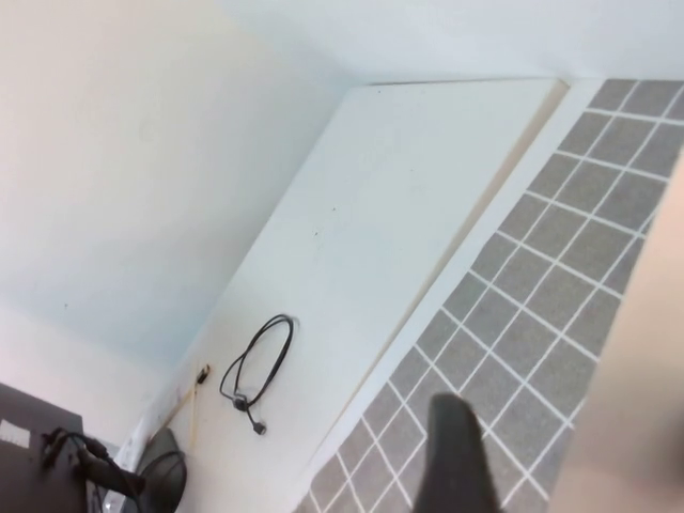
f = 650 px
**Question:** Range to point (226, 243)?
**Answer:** roughly 108.3 cm

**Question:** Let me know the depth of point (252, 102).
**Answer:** roughly 101.4 cm

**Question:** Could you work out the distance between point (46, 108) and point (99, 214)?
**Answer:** roughly 16.7 cm

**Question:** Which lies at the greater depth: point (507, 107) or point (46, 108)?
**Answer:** point (46, 108)

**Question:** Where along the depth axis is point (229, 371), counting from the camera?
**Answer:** roughly 89.8 cm

